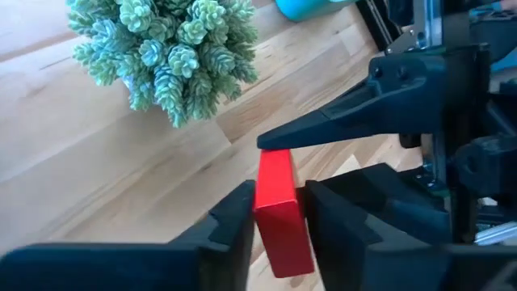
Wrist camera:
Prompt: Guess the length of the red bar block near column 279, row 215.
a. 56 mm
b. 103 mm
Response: a. 56 mm

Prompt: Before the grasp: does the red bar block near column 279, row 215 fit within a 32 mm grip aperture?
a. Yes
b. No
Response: a. Yes

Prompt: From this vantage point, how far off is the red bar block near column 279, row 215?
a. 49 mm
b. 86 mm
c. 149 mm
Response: b. 86 mm

